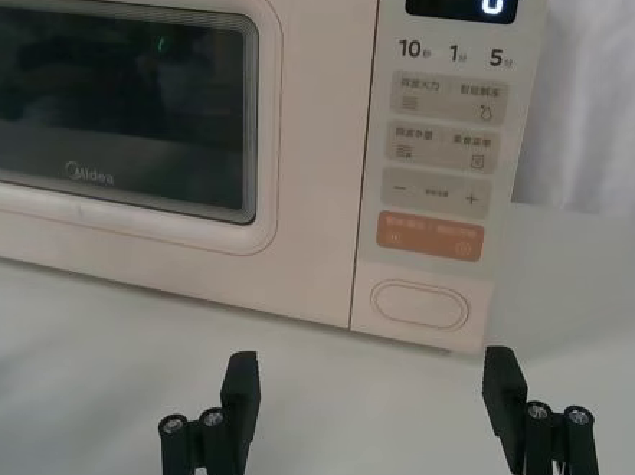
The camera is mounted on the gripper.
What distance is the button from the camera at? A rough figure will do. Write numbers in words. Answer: thirteen inches
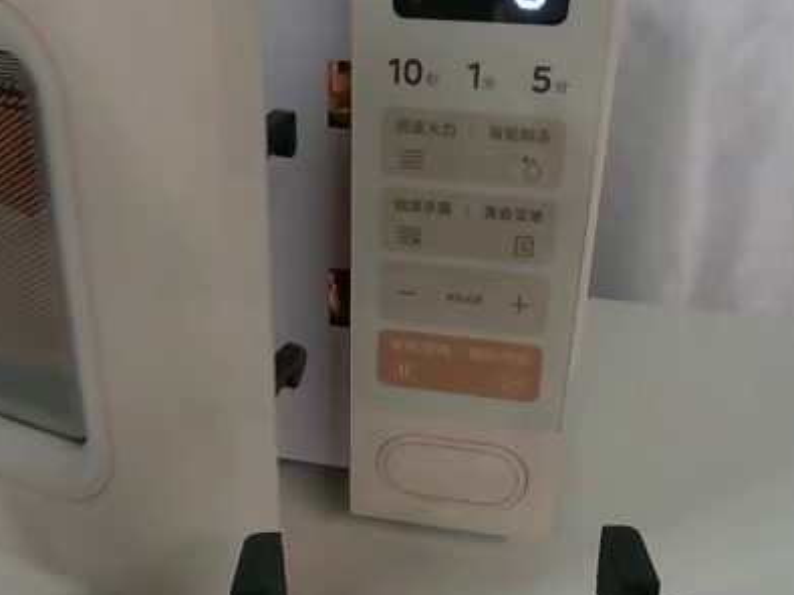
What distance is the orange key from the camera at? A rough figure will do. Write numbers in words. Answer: eleven inches
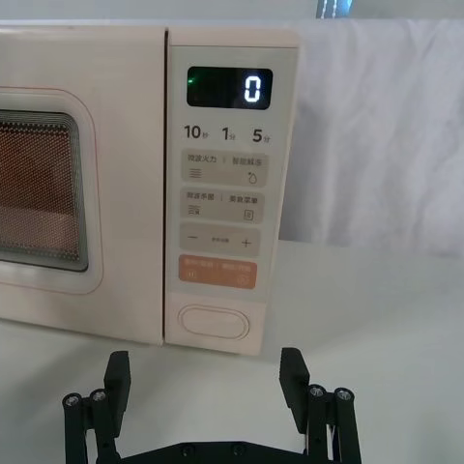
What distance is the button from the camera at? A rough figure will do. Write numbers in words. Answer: twelve inches
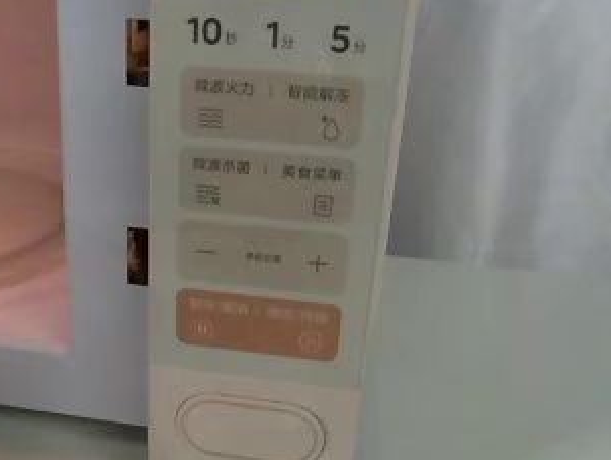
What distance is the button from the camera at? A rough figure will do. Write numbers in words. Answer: twelve inches
